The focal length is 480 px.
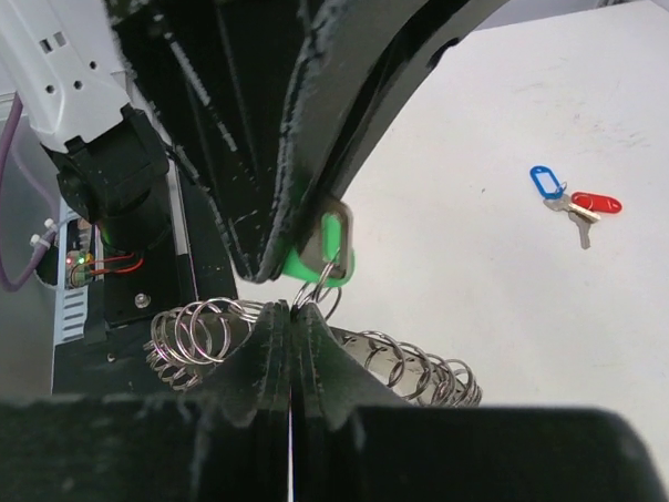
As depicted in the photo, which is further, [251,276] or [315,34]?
[251,276]

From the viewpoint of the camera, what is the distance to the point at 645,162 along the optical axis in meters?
0.542

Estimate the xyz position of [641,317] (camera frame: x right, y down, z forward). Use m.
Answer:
(0.261, 0.057, 0.426)

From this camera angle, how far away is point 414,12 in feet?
0.285

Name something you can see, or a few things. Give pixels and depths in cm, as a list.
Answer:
- blue key (546,184): 51.8 cm
- green key (317,254): 13.3 cm
- red key (598,202): 50.0 cm

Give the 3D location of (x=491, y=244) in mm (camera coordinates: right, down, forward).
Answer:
(149, -6, 471)

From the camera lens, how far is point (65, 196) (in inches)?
14.95

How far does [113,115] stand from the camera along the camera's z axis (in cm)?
34.9

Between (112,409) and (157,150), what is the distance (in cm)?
38.0

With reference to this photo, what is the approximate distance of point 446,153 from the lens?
54.9cm

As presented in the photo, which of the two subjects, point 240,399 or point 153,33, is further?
point 153,33

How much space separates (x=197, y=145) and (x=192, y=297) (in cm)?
31.8

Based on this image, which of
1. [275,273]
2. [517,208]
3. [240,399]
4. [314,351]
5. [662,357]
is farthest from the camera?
[517,208]

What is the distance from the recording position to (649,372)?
395 millimetres

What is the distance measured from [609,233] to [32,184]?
609 mm

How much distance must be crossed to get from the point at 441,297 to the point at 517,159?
209 mm

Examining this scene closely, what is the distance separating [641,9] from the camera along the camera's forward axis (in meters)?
0.746

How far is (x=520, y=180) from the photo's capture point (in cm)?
52.4
